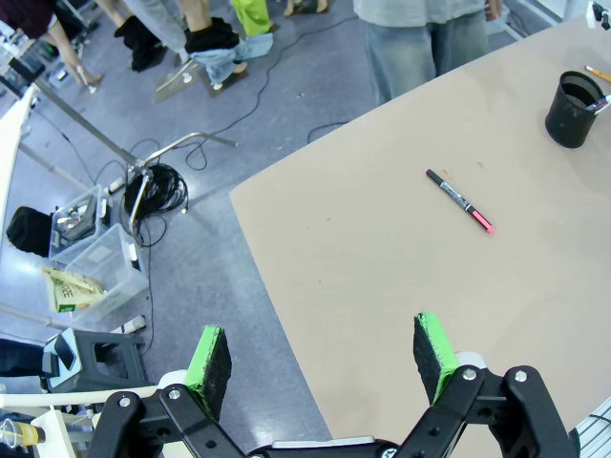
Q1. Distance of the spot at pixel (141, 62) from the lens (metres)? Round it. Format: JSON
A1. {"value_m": 2.36}

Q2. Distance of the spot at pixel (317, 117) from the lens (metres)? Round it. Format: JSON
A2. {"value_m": 1.72}

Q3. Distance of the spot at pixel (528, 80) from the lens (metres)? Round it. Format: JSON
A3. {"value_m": 0.50}

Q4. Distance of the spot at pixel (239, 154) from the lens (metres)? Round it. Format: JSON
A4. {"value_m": 1.79}

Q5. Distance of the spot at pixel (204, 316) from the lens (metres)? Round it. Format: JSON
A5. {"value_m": 1.53}

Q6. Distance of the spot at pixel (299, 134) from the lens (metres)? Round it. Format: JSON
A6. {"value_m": 1.72}

